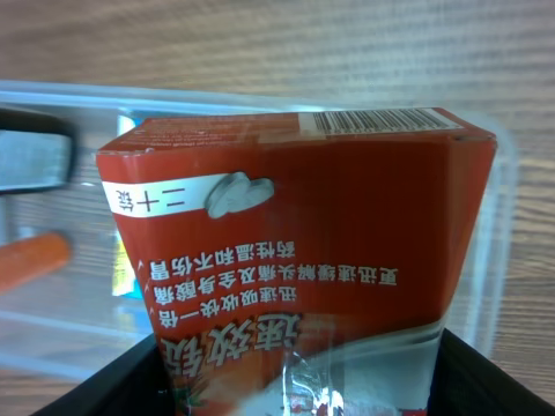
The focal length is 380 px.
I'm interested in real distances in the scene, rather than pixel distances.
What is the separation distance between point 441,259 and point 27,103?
31.0 centimetres

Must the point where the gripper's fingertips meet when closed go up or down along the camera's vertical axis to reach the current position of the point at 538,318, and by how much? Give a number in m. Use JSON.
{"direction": "down", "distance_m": 0.036}

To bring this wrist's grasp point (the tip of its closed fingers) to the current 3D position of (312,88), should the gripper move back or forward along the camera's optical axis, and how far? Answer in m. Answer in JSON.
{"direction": "forward", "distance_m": 0.141}

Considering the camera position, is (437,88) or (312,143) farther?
(437,88)

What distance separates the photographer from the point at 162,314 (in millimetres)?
74

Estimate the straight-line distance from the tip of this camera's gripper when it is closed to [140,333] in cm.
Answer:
23.0

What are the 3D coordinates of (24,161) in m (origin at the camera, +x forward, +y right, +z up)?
(0.234, -0.153, 0.028)

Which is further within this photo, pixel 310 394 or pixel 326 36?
pixel 326 36

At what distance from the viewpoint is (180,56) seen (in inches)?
9.86

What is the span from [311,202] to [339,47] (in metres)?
0.19

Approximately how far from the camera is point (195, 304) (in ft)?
0.24

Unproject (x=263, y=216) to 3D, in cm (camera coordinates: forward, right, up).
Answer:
(6.8, -0.2, -0.2)

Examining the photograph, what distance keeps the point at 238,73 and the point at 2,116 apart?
0.455 ft

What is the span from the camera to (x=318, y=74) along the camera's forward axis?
234mm

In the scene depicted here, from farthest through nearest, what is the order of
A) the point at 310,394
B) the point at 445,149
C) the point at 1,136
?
the point at 1,136
the point at 310,394
the point at 445,149

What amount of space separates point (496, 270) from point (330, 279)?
20.3cm

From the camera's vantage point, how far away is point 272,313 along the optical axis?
7.7 centimetres

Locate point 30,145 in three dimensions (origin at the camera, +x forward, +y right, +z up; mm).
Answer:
(235, -150, 38)

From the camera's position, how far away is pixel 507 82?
0.21 m

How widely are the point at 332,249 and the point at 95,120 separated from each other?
9.92 inches

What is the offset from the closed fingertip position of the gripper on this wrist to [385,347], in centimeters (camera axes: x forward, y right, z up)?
(-1.8, 1.7, 0.5)

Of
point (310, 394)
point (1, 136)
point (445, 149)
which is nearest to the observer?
point (445, 149)

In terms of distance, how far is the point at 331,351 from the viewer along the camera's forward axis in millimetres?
79

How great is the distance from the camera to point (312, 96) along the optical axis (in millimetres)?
236

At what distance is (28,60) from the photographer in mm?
274

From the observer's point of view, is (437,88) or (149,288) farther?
(437,88)
